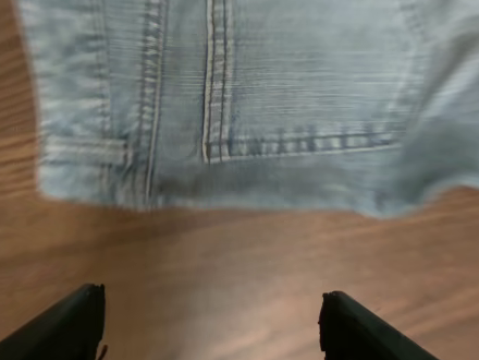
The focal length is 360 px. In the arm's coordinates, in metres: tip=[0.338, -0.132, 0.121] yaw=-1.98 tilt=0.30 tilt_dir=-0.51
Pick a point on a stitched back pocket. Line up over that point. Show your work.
Stitched back pocket: pixel (317, 43)
Spot straight below the gripper: (208, 209)
Offset right in the image ≈ 0.059 m
Offset up in the image ≈ 0.092 m
Image right, in the arm's axes = (cos(yaw), sin(yaw)) = (cos(-1.98), sin(-1.98)) = (-0.398, -0.917)
Image up, in the arm's axes = (-sin(yaw), cos(yaw)) = (0.917, -0.398)
Move = offset right · image right + offset up · image up = 0.059 · (-0.398, -0.917) + 0.092 · (0.917, -0.398) = (0.061, -0.091) m
New position = tip + move = (0.338, -0.132) + (0.061, -0.091) = (0.399, -0.223) m
Distance to move = √(0.061² + (-0.091)²) = 0.110 m
Lined up already (within 0.02 m)? 0.110 ≥ 0.02, so no
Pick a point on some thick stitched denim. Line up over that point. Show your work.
Thick stitched denim: pixel (339, 95)
Spot straight below the gripper: (208, 209)
Offset right in the image ≈ 0.073 m
Offset up in the image ≈ 0.063 m
Image right, in the arm's axes = (cos(yaw), sin(yaw)) = (cos(-1.98), sin(-1.98)) = (-0.398, -0.917)
Image up, in the arm's axes = (-sin(yaw), cos(yaw)) = (0.917, -0.398)
Move = offset right · image right + offset up · image up = 0.073 · (-0.398, -0.917) + 0.063 · (0.917, -0.398) = (0.029, -0.092) m
New position = tip + move = (0.338, -0.132) + (0.029, -0.092) = (0.367, -0.224) m
Distance to move = √(0.029² + (-0.092)²) = 0.096 m
Lined up already (within 0.02 m)? 0.096 ≥ 0.02, so no
